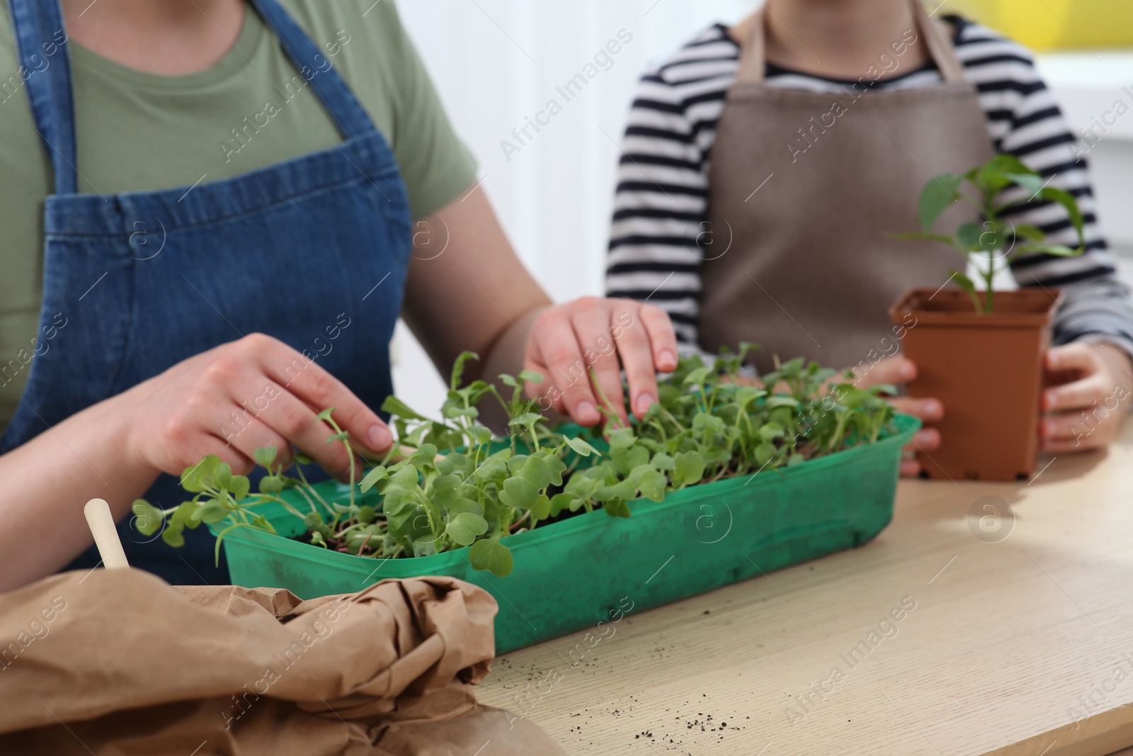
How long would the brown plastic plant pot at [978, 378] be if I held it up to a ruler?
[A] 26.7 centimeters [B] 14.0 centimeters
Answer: B
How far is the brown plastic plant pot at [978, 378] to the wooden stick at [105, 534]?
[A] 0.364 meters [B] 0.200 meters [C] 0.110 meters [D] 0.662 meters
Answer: D
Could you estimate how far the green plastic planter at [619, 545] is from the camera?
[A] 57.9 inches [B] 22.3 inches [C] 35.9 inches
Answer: C
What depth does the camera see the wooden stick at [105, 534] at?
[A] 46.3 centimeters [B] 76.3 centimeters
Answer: B
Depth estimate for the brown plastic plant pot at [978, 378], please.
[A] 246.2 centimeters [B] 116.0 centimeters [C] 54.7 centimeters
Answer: B
